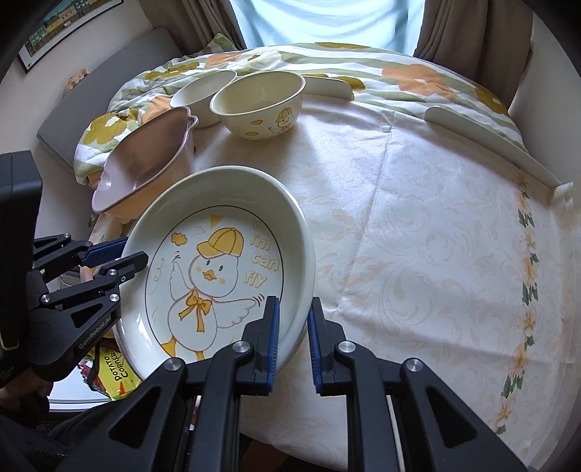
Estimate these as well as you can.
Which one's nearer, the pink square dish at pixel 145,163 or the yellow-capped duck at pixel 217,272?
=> The yellow-capped duck is in front.
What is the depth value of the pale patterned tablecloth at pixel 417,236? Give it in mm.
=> That's 171 mm.
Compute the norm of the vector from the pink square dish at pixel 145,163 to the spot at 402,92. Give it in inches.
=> I'd say 28.3 in.
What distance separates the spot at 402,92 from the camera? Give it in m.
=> Somewhere near 0.514 m.
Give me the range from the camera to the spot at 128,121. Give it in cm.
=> The depth is 61.1 cm.
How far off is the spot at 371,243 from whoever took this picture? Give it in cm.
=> 17.5 cm from the camera.
